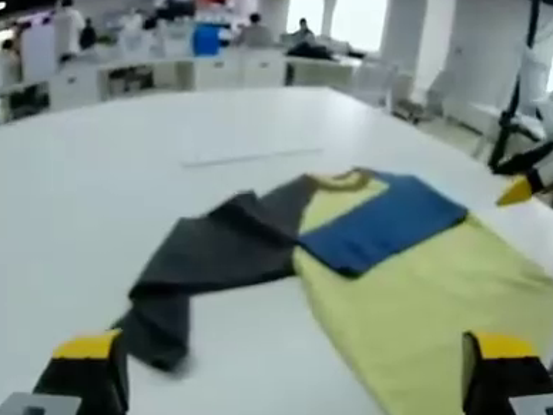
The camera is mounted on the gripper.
Relative to the camera, is the spot at pixel [371, 294] farther off than the spot at pixel [519, 99]? Yes or no?
No
farther from camera: the spot at pixel [334, 387] than the spot at pixel [89, 32]? Yes or no?
No
What's the depth of the spot at pixel [419, 22] in this frame?
Around 310.1 cm.
In terms of distance to the camera, which is greater: the spot at pixel [535, 278] or the spot at pixel [245, 149]?
The spot at pixel [245, 149], I'd say.
Not the pixel distance, the real one: how far is the spot at pixel [89, 32] from the spot at pixel [519, 99]?
About 561.5 cm.
dist the spot at pixel [245, 149] to the spot at pixel [371, 294]?
Approximately 39.3 cm.
